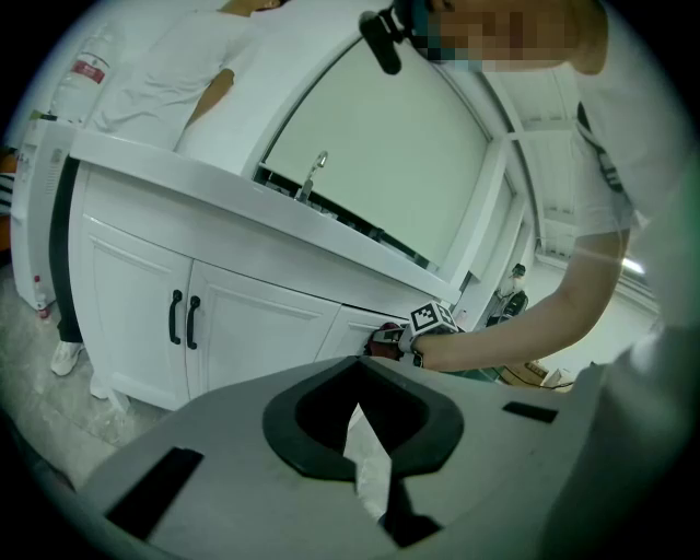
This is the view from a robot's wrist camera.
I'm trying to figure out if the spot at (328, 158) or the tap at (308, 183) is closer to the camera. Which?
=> the tap at (308, 183)
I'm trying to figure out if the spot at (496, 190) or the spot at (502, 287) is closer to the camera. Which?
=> the spot at (496, 190)
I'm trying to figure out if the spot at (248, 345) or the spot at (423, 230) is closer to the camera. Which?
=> the spot at (248, 345)
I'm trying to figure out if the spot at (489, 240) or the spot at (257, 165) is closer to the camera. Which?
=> the spot at (257, 165)
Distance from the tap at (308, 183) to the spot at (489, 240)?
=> 86.1 inches
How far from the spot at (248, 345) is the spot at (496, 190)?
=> 83.1 inches
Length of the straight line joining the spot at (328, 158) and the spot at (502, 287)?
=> 114.5 inches
